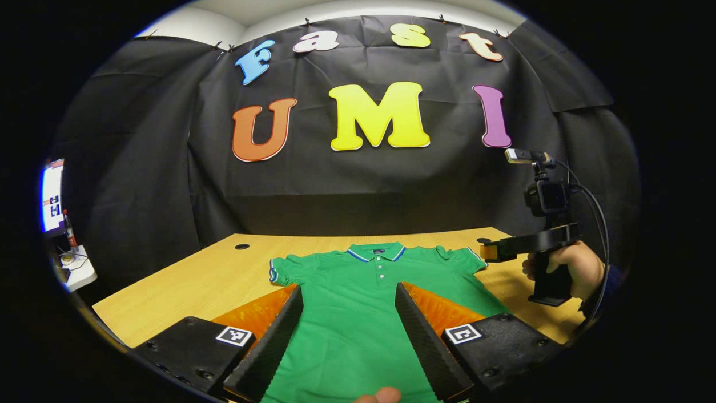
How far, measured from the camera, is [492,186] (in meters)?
0.548

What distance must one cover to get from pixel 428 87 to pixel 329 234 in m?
0.696

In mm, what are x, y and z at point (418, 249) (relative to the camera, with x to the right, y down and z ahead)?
(167, 148, 467)

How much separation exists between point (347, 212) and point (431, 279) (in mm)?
356

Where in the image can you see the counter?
(180, 285)

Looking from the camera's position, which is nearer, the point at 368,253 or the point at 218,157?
the point at 368,253

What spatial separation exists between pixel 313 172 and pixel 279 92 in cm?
40.1

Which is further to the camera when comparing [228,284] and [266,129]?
[266,129]

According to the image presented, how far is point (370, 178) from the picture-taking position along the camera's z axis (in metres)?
0.569

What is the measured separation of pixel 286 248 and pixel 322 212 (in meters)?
0.181

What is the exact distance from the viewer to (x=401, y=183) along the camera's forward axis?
1.855ft

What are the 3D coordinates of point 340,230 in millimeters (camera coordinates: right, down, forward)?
(-59, 111, 608)

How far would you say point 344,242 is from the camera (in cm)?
56.0

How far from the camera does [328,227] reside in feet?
1.989

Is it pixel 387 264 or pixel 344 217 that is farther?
pixel 344 217

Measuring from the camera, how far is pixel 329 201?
0.586 m

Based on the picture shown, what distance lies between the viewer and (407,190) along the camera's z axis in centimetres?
57.1

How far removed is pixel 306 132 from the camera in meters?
0.557
